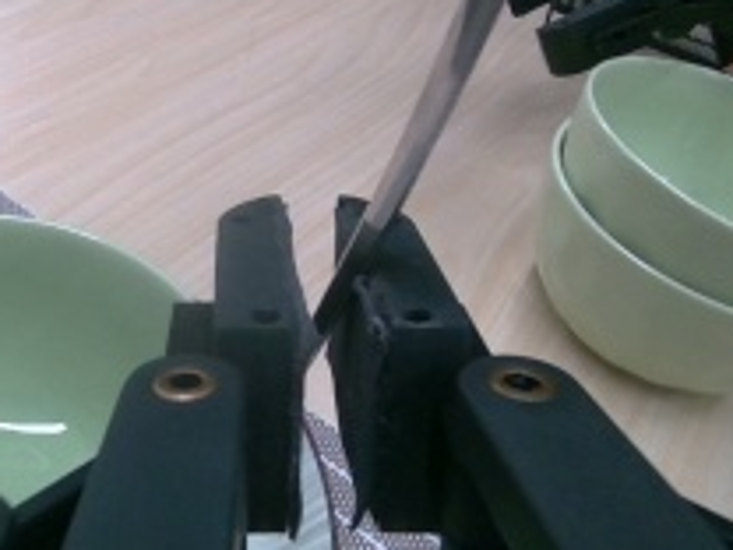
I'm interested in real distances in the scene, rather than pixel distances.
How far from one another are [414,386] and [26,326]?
0.146 metres

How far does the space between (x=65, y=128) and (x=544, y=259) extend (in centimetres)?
21.3

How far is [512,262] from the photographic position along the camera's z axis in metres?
0.340

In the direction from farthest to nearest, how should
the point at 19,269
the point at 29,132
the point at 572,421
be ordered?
the point at 29,132, the point at 19,269, the point at 572,421

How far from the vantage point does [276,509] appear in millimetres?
83

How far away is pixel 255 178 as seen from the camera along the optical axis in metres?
0.337

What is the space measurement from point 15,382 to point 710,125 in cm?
28.0

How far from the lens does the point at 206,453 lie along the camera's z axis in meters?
0.061

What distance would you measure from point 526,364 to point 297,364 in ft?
0.074

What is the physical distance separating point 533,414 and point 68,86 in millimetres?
340

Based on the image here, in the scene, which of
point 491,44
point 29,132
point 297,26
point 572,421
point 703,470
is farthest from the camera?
point 491,44

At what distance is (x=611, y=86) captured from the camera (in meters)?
0.299

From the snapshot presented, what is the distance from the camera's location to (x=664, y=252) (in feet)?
0.817

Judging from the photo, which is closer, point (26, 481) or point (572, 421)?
point (572, 421)

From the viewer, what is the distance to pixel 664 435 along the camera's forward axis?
292 mm

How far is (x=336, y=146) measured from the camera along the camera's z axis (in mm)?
370

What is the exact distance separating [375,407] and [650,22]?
281 mm

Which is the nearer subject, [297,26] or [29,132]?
[29,132]

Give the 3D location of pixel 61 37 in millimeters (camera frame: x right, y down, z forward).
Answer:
(-164, -128, 383)

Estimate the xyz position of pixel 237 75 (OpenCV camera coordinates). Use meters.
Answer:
(-0.068, -0.106, 0.395)

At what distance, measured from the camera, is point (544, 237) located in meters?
0.298

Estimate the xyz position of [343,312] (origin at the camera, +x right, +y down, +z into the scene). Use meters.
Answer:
(-0.003, 0.004, 0.093)

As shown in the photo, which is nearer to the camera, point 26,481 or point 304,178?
point 26,481
